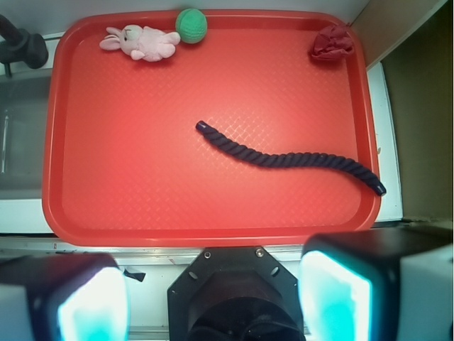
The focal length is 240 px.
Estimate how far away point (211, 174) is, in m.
0.291
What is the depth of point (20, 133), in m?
0.299
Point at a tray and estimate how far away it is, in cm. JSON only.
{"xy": [142, 163], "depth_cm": 28.9}
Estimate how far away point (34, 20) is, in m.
0.283
